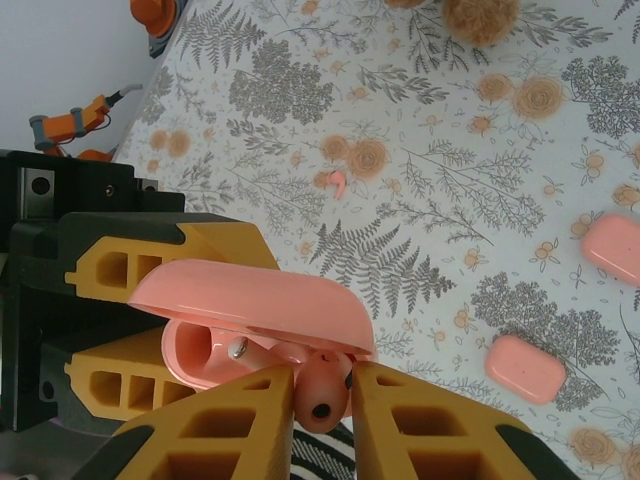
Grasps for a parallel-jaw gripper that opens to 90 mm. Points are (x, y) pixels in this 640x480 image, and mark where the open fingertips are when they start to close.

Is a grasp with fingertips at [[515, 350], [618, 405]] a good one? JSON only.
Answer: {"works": false, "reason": "finger_hits_object"}

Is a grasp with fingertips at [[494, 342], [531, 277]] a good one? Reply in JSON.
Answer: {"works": false, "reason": "finger_hits_object"}

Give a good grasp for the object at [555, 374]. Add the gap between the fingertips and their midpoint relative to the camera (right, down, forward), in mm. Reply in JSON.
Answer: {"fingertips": [[506, 401], [541, 335]], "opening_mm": 67, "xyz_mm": [181, 115, 348]}

